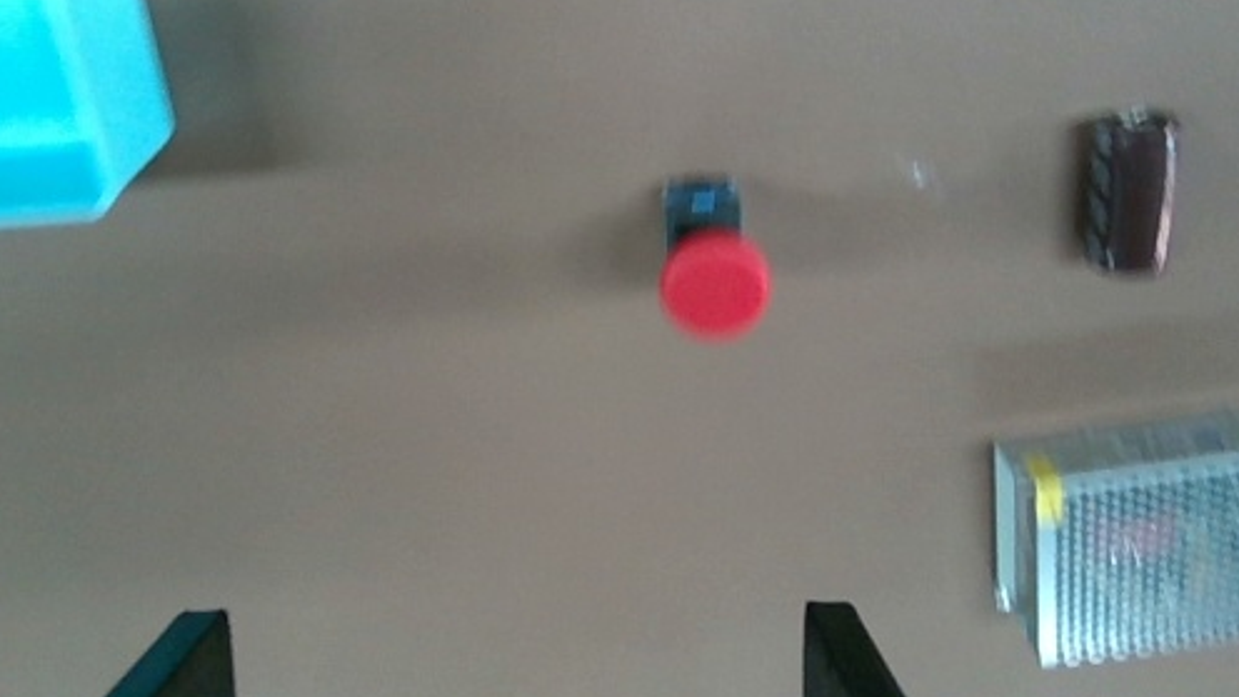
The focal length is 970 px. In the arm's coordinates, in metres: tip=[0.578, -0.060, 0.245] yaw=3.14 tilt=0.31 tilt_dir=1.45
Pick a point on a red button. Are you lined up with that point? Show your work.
Red button: at (713, 278)
Spot straight below the gripper: (580, 178)
Gap right in the image ~ 0.048 m
Gap up in the image ~ -0.013 m
Image right, in the arm's axes = (cos(yaw), sin(yaw)) = (cos(3.14), sin(3.14)) = (-1.000, 0.002)
Image up, in the arm's axes = (-sin(yaw), cos(yaw)) = (-0.002, -1.000)
Move = gap right * image right + gap up * image up = 0.048 * (-1.000, 0.002) + (-0.013) * (-0.002, -1.000) = (-0.048, 0.013) m
New position = tip + move = (0.578, -0.060) + (-0.048, 0.013) = (0.530, -0.047) m
Distance to move = sqrt((-0.048)**2 + 0.013**2) = 0.050 m
Lined up (within 0.02 m)? 0.050 >= 0.02, so no
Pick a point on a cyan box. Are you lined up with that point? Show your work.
Cyan box: at (78, 76)
Spot straight below the gripper: (580, 178)
Gap right in the image ~ -0.163 m
Gap up in the image ~ 0.060 m
Image right, in the arm's axes = (cos(yaw), sin(yaw)) = (cos(3.14), sin(3.14)) = (-1.000, 0.002)
Image up, in the arm's axes = (-sin(yaw), cos(yaw)) = (-0.002, -1.000)
Move = gap right * image right + gap up * image up = -0.163 * (-1.000, 0.002) + 0.060 * (-0.002, -1.000) = (0.163, -0.060) m
New position = tip + move = (0.578, -0.060) + (0.163, -0.060) = (0.741, -0.120) m
Distance to move = sqrt(0.163**2 + (-0.060)**2) = 0.174 m
Lined up (within 0.02 m)? 0.174 >= 0.02, so no
